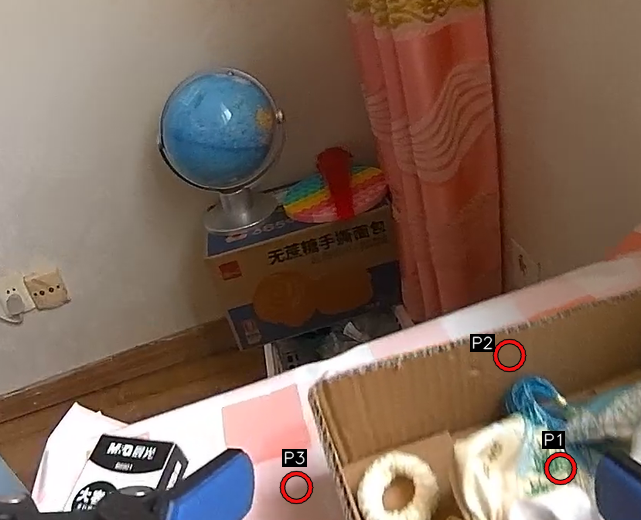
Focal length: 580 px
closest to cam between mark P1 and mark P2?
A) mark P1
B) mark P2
A

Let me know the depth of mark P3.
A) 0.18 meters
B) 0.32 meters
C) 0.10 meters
B

